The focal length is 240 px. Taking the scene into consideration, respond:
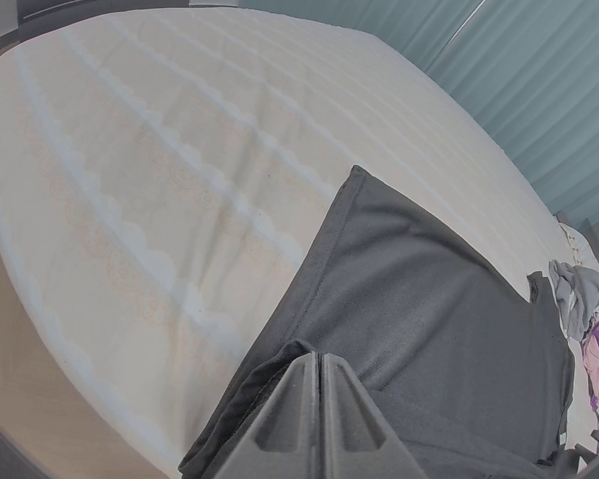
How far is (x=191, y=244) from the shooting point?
0.152m

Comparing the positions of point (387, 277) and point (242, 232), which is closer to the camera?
point (242, 232)

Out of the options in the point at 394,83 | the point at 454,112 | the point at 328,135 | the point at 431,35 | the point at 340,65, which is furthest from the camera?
the point at 431,35

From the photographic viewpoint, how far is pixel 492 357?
0.198 m

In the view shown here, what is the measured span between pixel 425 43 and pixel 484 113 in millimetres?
553

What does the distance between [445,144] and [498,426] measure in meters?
0.516

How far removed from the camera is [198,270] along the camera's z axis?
0.479 ft

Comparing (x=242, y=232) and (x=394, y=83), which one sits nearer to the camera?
(x=242, y=232)

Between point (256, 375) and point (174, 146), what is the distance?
182 millimetres

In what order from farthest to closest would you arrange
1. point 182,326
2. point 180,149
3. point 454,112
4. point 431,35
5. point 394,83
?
point 431,35, point 454,112, point 394,83, point 180,149, point 182,326

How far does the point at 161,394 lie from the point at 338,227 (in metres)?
0.174

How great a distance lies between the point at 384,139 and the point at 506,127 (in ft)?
4.662

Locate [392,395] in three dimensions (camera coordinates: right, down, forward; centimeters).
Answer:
(6.4, 11.2, 14.1)

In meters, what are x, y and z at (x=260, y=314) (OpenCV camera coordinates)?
(-0.026, 0.048, 0.149)

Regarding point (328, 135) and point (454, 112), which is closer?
point (328, 135)

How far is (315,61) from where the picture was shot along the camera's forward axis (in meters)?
0.383

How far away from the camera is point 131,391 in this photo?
0.102 m

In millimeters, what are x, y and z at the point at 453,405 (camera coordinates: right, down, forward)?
(132, 148, 155)

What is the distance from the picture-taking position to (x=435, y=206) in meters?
0.288

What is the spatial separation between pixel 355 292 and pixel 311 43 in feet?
1.813

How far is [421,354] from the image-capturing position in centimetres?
16.9

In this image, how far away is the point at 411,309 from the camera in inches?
7.37

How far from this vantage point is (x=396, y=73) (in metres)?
0.612
